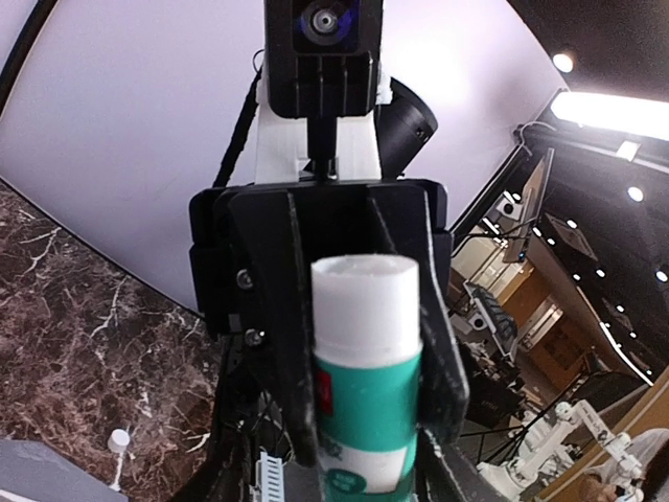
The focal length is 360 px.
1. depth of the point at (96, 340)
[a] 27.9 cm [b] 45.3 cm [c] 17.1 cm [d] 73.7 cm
[b] 45.3 cm
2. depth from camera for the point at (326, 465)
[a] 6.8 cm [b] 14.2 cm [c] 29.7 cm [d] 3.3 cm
[a] 6.8 cm
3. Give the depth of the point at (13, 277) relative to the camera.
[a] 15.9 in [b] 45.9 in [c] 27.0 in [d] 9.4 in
[a] 15.9 in
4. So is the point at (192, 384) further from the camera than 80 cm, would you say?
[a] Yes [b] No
[b] No
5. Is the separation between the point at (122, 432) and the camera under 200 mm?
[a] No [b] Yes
[a] No
